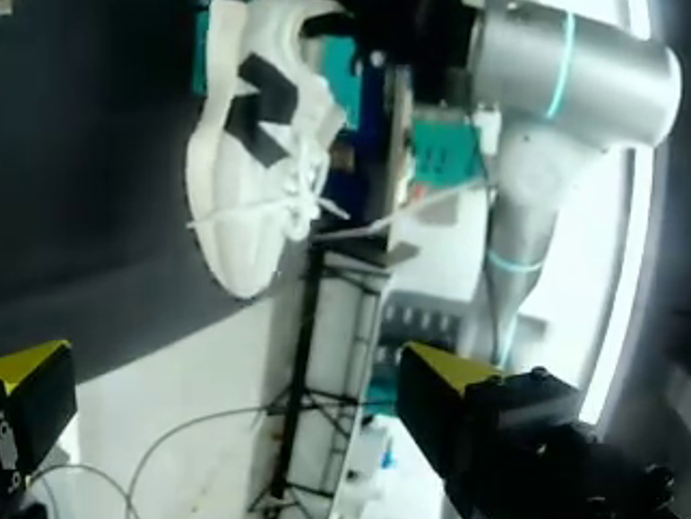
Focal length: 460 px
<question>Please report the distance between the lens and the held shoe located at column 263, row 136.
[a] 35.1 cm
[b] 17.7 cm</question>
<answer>[a] 35.1 cm</answer>
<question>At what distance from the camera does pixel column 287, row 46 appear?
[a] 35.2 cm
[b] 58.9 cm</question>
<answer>[a] 35.2 cm</answer>
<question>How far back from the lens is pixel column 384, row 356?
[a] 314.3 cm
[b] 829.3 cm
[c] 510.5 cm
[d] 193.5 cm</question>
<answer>[a] 314.3 cm</answer>
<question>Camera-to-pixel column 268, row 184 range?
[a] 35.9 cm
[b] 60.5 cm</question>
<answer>[a] 35.9 cm</answer>
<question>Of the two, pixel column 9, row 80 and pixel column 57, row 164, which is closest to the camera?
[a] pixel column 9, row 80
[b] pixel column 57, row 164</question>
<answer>[a] pixel column 9, row 80</answer>
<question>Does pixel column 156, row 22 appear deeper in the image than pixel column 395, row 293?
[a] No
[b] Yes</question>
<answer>[a] No</answer>
